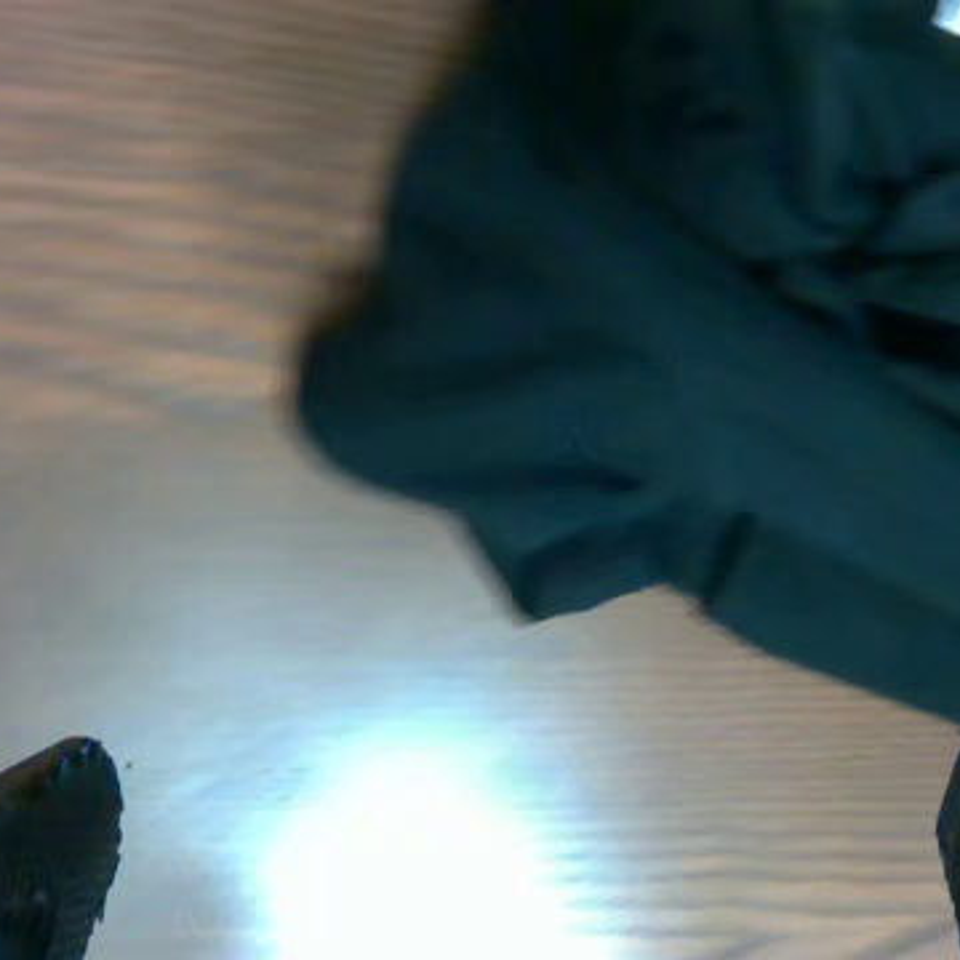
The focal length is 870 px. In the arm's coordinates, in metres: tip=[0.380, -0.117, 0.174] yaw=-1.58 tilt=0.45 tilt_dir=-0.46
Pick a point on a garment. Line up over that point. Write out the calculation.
Garment: at (836, 342)
Going straight down, the gripper lands at: (397, 555)
Offset right in the image ≈ 0.142 m
Offset up in the image ≈ 0.069 m
Image right, in the arm's axes = (cos(yaw), sin(yaw)) = (cos(-1.58), sin(-1.58)) = (-0.009, -1.000)
Image up, in the arm's axes = (-sin(yaw), cos(yaw)) = (1.000, -0.009)
Move = offset right × image right + offset up × image up = 0.142 × (-0.009, -1.000) + 0.069 × (1.000, -0.009) = (0.068, -0.143) m
New position = tip + move = (0.380, -0.117) + (0.068, -0.143) = (0.448, -0.260) m
Length of the move = √(0.068² + (-0.143)²) = 0.158 m
Lined up already (within 0.02 m)? 0.158 ≥ 0.02, so no
